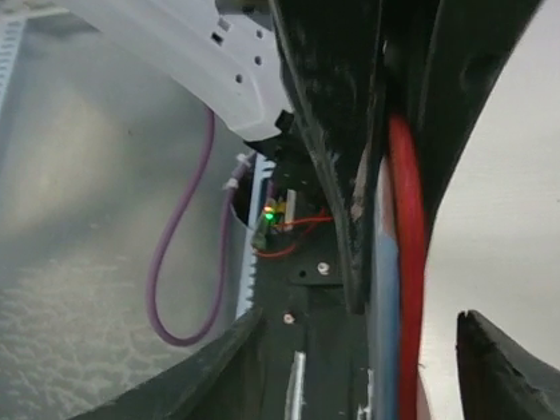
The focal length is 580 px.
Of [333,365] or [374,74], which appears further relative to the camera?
[333,365]

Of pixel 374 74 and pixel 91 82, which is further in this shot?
pixel 91 82

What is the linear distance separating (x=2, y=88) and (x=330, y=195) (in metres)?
0.719

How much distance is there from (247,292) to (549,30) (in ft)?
1.217

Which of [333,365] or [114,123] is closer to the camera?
[333,365]

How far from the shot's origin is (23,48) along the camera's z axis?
0.774m

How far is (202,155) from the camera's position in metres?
0.610

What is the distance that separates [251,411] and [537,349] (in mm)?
352

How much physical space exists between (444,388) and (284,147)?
0.732 feet

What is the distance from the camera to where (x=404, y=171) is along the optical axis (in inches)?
4.63

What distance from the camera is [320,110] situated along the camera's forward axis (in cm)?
11.8

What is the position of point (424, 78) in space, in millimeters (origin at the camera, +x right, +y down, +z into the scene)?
(28, -25, 111)

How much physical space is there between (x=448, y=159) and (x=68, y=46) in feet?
2.315

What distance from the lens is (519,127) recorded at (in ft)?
1.626

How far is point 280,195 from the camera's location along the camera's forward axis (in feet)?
1.798

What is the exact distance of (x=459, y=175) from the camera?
0.500 m

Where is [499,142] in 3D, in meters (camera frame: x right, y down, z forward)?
(0.196, -0.061, 0.498)

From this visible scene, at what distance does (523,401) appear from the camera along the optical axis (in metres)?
0.088

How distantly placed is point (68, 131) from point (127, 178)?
0.109 metres

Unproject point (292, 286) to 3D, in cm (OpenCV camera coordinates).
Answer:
(1.2, 6.8, 51.1)

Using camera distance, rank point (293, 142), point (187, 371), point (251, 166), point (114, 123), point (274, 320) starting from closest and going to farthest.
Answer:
point (187, 371)
point (293, 142)
point (274, 320)
point (251, 166)
point (114, 123)

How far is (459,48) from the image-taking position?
0.106 m

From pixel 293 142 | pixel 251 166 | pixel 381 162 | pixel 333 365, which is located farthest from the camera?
pixel 251 166
